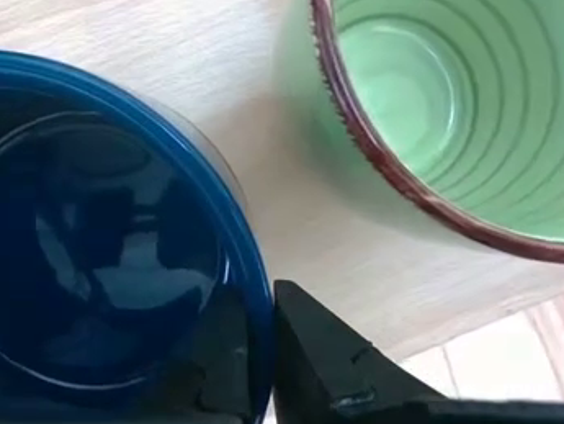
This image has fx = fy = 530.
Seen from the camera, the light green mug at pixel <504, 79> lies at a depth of 191 mm.
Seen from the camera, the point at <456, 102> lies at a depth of 205 mm.
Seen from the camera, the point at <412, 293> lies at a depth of 204 mm.
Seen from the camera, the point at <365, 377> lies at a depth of 69 mm.
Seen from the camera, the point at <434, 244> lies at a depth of 205 mm.
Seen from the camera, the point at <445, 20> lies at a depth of 198 mm.
